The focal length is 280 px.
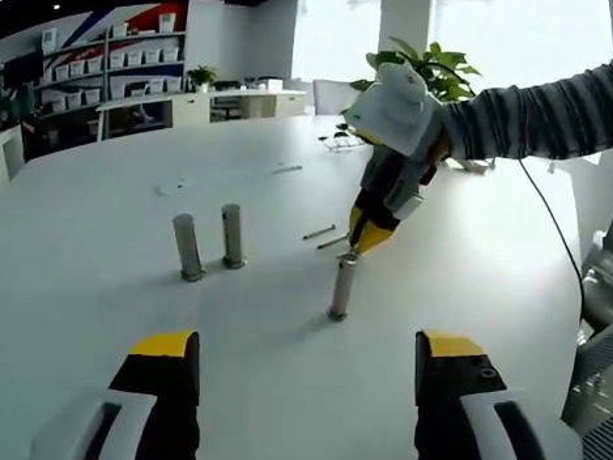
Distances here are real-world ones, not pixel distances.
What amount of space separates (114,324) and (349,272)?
0.685 feet

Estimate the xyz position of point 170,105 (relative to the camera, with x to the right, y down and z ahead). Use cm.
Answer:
(-140.9, -127.8, 241.5)

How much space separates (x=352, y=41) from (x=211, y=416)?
146.91 inches

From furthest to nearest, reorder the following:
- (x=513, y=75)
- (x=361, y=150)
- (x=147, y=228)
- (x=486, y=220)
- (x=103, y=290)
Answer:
(x=513, y=75) → (x=361, y=150) → (x=486, y=220) → (x=147, y=228) → (x=103, y=290)

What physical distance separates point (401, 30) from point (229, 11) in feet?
12.340

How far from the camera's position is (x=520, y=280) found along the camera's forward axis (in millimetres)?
286

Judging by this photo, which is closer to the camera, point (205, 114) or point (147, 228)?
point (147, 228)

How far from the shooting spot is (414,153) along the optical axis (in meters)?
0.229

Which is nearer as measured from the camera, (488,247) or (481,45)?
(488,247)

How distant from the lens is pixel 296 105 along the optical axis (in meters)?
3.177

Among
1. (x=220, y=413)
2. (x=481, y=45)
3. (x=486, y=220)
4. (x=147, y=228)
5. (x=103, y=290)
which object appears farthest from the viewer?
(x=481, y=45)

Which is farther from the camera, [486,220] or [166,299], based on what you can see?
[486,220]

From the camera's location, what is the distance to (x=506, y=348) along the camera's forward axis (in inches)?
7.79

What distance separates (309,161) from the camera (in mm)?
615

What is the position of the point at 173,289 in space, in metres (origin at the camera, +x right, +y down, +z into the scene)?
(-0.128, 0.059, 0.242)

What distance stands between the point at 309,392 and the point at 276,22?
17.173ft

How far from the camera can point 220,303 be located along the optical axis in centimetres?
23.7

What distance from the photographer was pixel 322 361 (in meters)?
0.196

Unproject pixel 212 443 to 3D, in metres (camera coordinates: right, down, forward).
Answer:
(-0.058, 0.136, 0.129)

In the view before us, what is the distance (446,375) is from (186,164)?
23.62 inches

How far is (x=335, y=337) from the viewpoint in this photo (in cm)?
21.7

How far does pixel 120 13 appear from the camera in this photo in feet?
9.729

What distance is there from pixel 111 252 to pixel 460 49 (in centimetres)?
284.4
